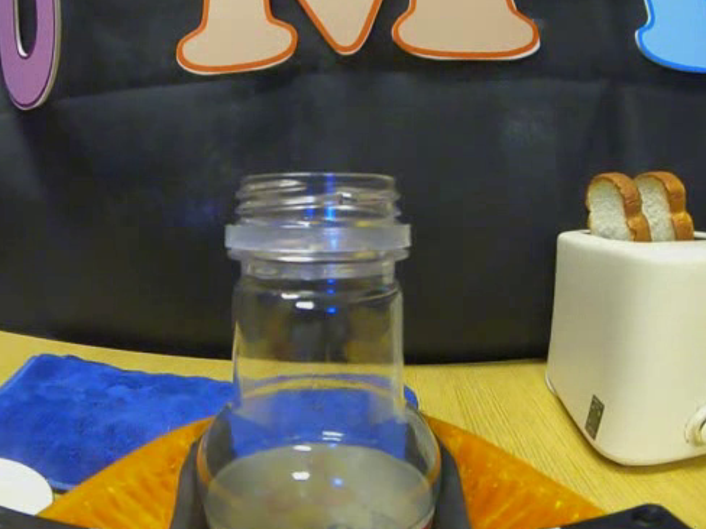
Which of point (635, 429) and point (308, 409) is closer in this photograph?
point (308, 409)

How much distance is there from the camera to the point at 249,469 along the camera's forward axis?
0.097 meters

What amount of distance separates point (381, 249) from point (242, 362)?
0.043m

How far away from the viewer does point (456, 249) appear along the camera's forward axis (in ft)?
1.488

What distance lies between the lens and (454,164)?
429 millimetres

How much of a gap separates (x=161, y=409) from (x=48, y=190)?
0.350 meters

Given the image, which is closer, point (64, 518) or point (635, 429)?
point (64, 518)

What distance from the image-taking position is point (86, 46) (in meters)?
0.424

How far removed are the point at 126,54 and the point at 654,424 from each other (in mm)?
617

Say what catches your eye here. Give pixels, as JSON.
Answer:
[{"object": "upright water bottle", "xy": [319, 447]}]

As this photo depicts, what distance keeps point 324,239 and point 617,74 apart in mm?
466

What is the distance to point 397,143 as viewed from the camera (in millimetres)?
428

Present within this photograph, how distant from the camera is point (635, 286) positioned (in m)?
0.246

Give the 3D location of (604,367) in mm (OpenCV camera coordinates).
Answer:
(175, 85, 283)

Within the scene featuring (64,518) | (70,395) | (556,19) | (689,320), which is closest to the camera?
(64,518)

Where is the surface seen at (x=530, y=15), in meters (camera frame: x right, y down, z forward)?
(0.187, -0.283, 0.383)

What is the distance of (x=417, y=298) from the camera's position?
1.571ft

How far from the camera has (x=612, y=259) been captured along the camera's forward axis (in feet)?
0.909
